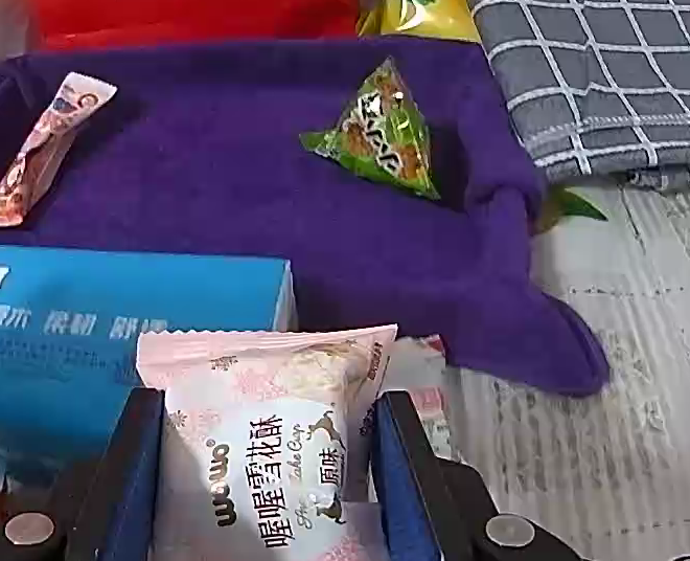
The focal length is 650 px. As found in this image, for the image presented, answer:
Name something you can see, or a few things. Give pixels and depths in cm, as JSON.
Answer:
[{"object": "blue tissue box", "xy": [91, 349], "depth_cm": 21.7}, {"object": "pale pink snowflake-cake packet", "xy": [274, 474], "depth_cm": 10.0}, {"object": "yellow packet", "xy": [420, 2], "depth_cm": 40.5}]

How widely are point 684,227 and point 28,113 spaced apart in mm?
430

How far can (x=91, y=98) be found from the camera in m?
0.38

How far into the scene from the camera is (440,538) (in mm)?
80

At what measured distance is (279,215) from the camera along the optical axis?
0.34 metres

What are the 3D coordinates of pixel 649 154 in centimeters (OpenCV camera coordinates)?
(16.9, -6.6, 32.2)

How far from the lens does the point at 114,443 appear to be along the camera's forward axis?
0.319 ft

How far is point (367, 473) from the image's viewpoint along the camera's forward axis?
114 millimetres

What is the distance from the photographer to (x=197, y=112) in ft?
1.33

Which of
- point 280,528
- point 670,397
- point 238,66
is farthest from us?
point 238,66

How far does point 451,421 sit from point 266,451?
172mm

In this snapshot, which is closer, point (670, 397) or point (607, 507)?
point (607, 507)

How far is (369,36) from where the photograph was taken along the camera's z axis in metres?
0.40

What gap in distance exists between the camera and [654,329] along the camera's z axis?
11.32 inches

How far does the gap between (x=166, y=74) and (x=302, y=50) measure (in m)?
0.10

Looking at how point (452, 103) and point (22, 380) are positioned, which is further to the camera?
point (452, 103)

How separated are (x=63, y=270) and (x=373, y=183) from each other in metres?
0.18

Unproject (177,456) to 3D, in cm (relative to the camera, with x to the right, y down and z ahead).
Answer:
(-2.8, 3.1, 10.5)
